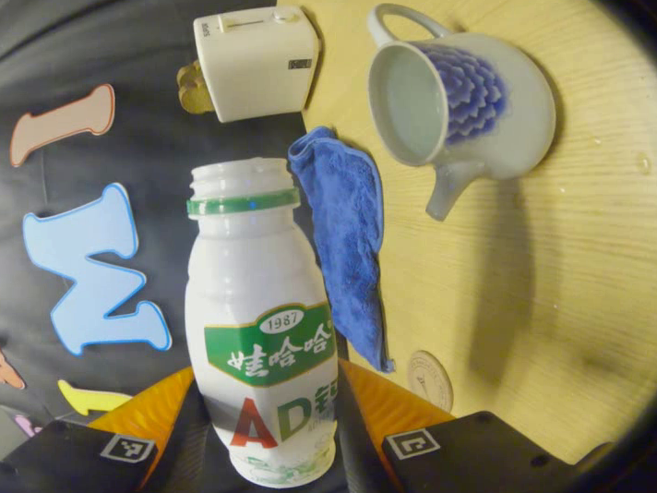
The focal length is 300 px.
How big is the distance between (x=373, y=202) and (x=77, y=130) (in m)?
0.641

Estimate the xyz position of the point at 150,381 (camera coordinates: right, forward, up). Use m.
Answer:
(-0.383, 0.515, -0.360)

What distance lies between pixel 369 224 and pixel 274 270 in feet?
1.009

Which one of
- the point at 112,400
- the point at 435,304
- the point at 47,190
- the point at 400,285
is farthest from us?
the point at 112,400

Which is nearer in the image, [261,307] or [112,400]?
[261,307]

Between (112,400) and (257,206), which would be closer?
(257,206)

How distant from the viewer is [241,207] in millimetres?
81

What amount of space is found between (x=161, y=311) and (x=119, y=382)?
269mm

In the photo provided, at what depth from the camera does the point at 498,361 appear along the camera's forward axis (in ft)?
0.649

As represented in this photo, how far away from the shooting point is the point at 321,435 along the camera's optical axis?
0.106 metres

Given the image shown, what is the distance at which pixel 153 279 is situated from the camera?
0.500 m

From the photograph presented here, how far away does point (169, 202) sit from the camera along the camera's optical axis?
494mm

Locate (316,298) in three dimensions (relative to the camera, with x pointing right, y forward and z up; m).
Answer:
(-0.004, 0.095, -0.019)

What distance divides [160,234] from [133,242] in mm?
60

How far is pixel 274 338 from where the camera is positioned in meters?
0.083

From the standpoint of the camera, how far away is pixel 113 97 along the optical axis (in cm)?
43.6

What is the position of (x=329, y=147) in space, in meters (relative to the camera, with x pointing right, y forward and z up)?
(0.007, 0.405, 0.161)

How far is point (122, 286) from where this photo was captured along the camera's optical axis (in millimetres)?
481

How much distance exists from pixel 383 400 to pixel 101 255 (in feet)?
1.976

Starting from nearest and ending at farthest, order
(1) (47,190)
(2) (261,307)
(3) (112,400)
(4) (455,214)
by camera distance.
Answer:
1. (2) (261,307)
2. (4) (455,214)
3. (1) (47,190)
4. (3) (112,400)

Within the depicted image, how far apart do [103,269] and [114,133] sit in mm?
330

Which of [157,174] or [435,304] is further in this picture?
[157,174]

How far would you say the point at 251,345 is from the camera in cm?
8.0
